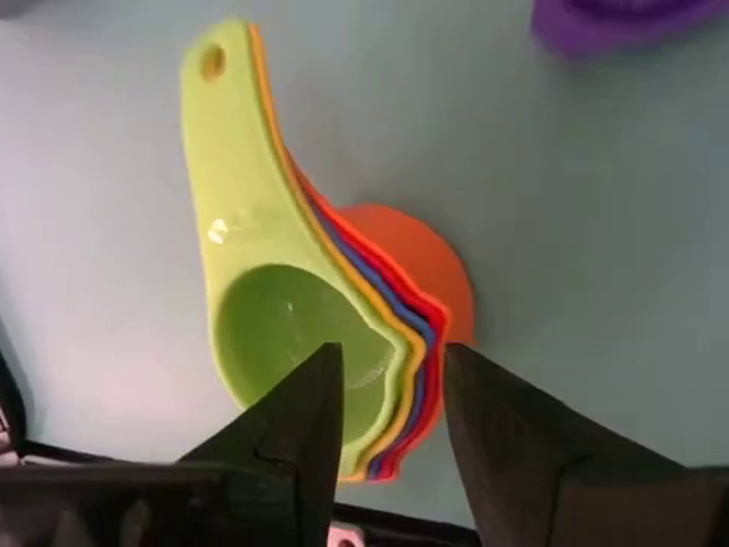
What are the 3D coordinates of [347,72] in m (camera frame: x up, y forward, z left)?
(0.075, 0.185, 0.007)

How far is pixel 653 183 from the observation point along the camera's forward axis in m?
0.15

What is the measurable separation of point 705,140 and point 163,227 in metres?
0.23

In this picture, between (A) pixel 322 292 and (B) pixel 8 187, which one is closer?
(A) pixel 322 292

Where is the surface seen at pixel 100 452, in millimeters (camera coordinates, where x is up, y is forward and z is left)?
(-132, 355, 195)

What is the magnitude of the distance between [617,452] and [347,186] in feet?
0.51

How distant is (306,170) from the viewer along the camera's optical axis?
0.21 metres

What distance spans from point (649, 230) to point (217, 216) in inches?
5.28

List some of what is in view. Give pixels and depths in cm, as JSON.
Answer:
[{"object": "green cup", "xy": [284, 327], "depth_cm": 17.8}]

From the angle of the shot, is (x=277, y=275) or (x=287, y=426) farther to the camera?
(x=277, y=275)

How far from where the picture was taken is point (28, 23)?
254 millimetres

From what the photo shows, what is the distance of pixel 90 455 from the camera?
363 millimetres

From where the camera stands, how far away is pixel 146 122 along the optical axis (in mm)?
238

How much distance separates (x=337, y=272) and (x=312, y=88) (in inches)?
3.65

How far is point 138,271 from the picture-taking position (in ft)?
0.90

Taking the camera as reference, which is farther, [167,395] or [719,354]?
[167,395]

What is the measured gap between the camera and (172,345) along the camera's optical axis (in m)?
0.28

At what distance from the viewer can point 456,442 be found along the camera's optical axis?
0.09m
